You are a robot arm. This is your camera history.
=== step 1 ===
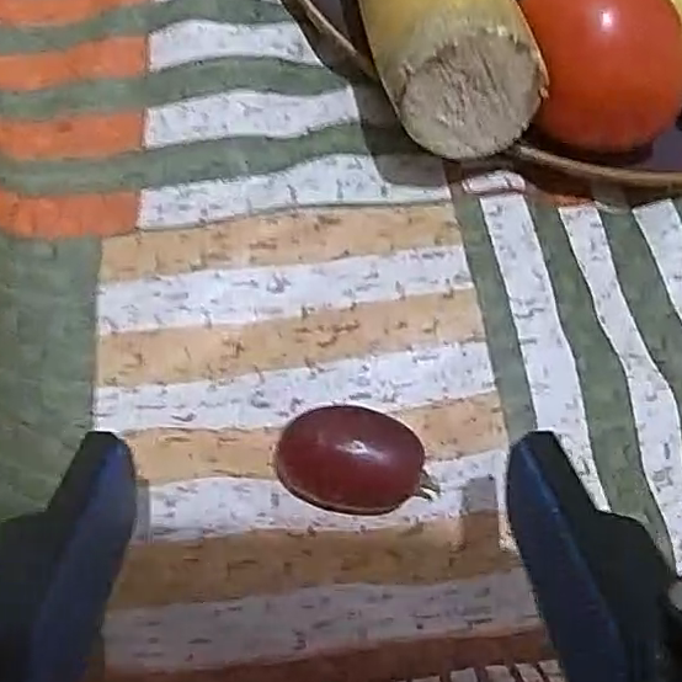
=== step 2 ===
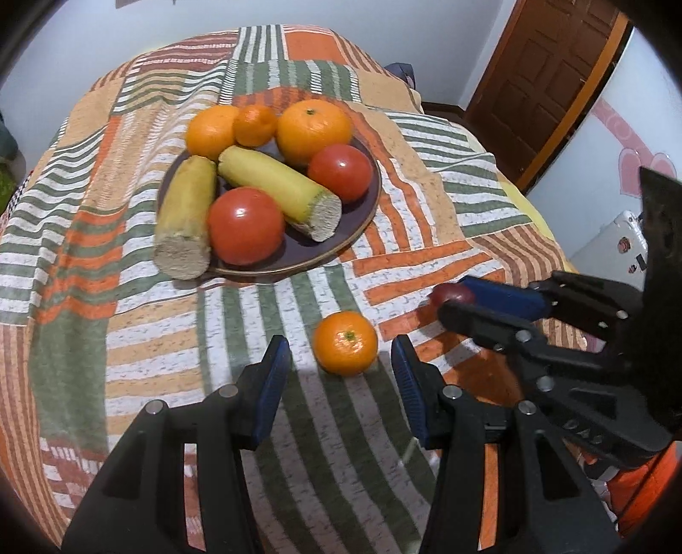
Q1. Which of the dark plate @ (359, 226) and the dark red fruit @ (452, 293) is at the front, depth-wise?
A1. the dark red fruit

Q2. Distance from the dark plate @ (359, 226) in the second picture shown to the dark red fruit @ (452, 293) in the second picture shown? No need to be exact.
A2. 0.08 m

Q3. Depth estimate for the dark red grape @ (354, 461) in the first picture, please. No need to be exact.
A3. 0.14 m

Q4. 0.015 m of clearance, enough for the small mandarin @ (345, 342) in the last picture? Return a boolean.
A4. false

